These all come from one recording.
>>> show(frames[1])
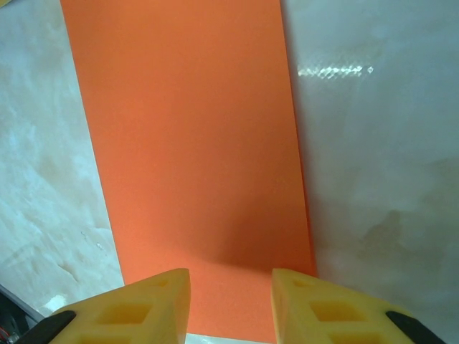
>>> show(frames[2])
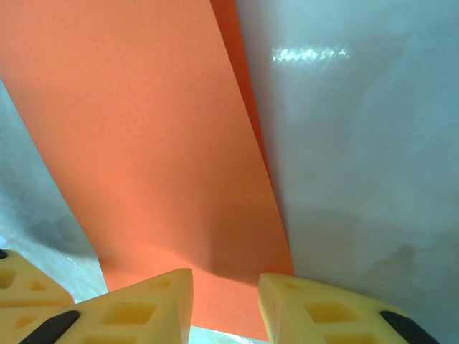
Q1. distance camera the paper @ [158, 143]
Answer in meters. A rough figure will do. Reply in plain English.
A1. Approximately 0.09 m.

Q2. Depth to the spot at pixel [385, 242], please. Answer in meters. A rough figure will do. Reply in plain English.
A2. About 0.06 m from the camera.

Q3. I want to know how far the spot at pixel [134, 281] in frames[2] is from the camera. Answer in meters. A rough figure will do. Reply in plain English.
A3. Estimated at 0.12 m.

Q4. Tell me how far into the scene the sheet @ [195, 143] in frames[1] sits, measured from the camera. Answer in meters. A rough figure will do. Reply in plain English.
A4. Approximately 0.10 m.

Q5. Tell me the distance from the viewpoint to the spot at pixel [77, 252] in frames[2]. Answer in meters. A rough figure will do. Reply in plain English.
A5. Roughly 0.14 m.

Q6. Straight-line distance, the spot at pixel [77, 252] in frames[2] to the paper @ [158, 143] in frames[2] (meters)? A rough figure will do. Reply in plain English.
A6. The distance is about 0.09 m.

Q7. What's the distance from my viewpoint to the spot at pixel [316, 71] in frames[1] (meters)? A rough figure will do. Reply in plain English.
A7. It's roughly 0.07 m from the lens.

